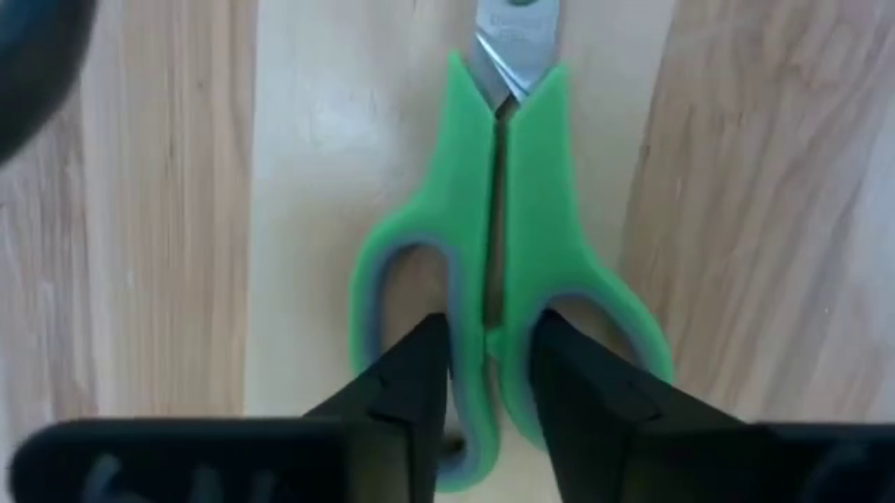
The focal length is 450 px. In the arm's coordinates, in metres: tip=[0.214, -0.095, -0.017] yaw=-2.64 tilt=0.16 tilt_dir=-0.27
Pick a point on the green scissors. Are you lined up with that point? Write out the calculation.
Green scissors: at (543, 238)
Where the gripper would land: (492, 334)
Error right in the image ≈ 0.010 m
Error up in the image ≈ 0.026 m
Image right, in the arm's axes = (cos(yaw), sin(yaw)) = (cos(-2.64), sin(-2.64)) = (-0.877, -0.481)
Image up, in the arm's axes = (-sin(yaw), cos(yaw)) = (0.481, -0.877)
Move = error right × image right + error up × image up = 0.010 × (-0.877, -0.481) + 0.026 × (0.481, -0.877) = (0.004, -0.028) m
Goal = tip + move = (0.214, -0.095) + (0.004, -0.028) = (0.218, -0.123) m
Distance to move = √(0.004² + (-0.028)²) = 0.028 m
Lined up (within 0.02 m)? 0.028 ≥ 0.02, so no
